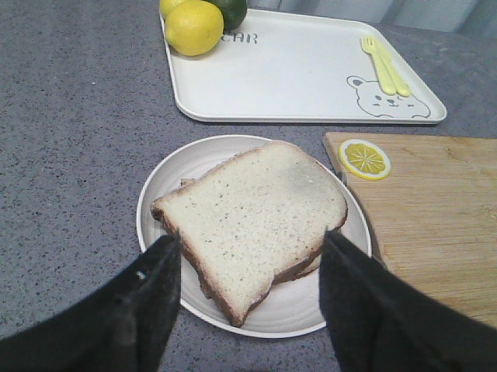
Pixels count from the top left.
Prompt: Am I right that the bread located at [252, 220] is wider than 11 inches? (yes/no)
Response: no

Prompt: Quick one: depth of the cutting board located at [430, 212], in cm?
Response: 39.8 centimeters from the camera.

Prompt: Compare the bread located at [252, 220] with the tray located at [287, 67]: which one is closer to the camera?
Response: Pretty sure it's the bread.

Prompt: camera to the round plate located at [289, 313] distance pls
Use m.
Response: 0.296 meters.

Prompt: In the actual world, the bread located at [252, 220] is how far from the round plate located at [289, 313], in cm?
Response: 7.7 centimeters or so.

